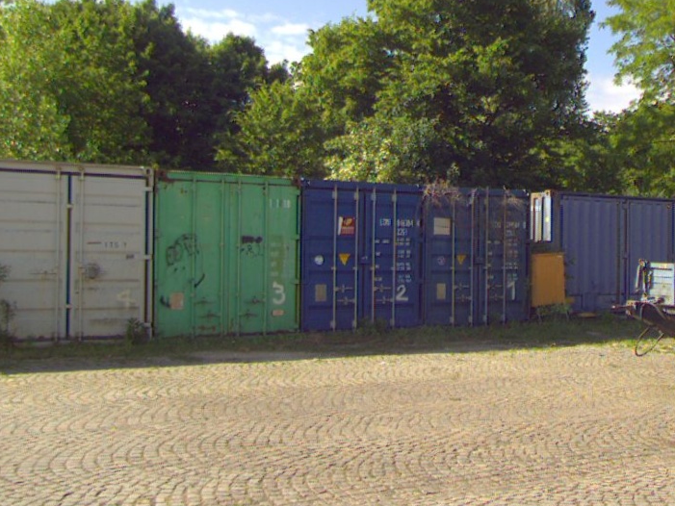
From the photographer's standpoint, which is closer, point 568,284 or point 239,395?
point 239,395

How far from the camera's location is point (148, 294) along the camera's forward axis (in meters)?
14.4

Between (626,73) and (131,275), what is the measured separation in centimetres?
3330

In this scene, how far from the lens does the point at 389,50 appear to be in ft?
126

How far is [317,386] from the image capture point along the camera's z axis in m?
9.90

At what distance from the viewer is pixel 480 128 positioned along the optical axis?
39411 mm

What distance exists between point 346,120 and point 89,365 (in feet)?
98.4

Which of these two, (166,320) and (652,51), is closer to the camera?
(166,320)

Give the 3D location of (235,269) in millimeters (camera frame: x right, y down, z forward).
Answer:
(-1592, 260, 15094)

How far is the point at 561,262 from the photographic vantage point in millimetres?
19085

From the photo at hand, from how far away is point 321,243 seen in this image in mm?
15865

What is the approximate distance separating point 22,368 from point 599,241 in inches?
506

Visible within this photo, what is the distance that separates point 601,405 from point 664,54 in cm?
3581

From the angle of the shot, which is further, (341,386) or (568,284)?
(568,284)

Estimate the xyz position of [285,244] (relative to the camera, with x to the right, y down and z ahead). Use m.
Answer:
(-0.83, -0.13, 15.50)

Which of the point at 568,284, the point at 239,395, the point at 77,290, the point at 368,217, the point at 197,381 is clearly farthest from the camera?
the point at 568,284

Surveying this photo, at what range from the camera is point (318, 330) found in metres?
15.2

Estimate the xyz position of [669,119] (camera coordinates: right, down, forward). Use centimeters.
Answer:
(1452, -558, 4057)

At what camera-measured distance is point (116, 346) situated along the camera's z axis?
13.0m

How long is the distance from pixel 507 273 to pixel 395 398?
30.0 ft

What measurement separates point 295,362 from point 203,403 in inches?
110

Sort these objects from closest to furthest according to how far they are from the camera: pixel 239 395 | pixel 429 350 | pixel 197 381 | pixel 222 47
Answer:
pixel 239 395
pixel 197 381
pixel 429 350
pixel 222 47

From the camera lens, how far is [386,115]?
117 feet
